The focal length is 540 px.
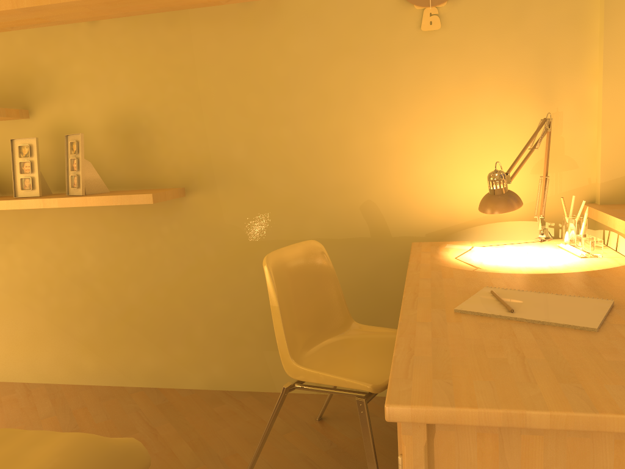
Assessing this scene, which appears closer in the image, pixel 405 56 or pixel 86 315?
pixel 405 56

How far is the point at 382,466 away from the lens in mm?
1902

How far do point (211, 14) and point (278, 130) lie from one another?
567 mm

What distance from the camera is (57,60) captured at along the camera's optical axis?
248 centimetres

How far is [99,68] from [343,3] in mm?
1134

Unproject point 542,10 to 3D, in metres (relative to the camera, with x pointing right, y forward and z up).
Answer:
(0.86, 2.04, 0.84)

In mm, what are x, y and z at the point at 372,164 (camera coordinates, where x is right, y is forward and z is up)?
(249, 2267, 293)

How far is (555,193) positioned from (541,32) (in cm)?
62

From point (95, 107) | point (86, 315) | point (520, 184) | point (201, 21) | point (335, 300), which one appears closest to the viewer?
point (335, 300)

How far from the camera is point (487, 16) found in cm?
208

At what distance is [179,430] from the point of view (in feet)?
7.33

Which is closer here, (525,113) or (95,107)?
(525,113)

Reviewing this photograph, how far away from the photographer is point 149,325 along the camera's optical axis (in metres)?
2.61

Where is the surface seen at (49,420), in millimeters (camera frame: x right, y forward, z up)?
(-1162, 2394, -822)

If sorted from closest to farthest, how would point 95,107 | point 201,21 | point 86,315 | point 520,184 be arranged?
point 520,184 < point 201,21 < point 95,107 < point 86,315

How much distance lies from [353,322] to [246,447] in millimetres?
635

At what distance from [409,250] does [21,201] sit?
1664mm

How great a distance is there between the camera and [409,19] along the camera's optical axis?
2.14 meters

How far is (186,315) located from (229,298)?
0.24 metres

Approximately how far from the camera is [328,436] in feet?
6.96

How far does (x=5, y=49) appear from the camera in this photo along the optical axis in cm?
253

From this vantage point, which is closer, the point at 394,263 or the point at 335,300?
the point at 335,300

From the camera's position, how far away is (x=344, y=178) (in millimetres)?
2300
